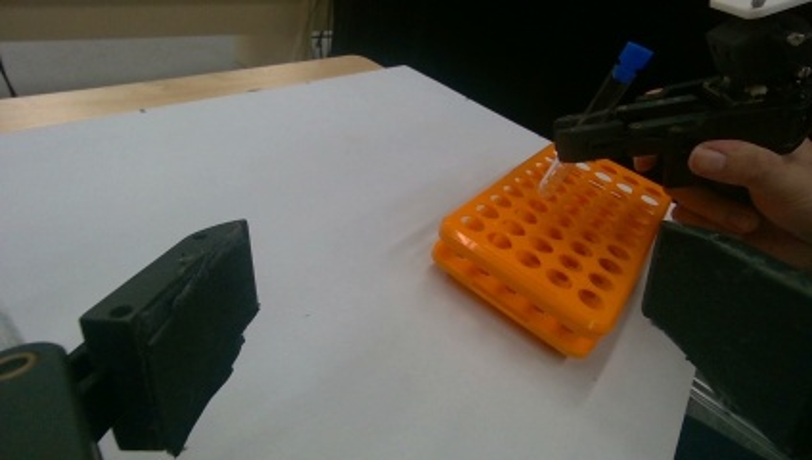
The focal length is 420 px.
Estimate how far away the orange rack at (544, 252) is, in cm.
28.8
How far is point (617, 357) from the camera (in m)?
0.290
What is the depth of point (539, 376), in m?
0.263
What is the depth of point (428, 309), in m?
0.285
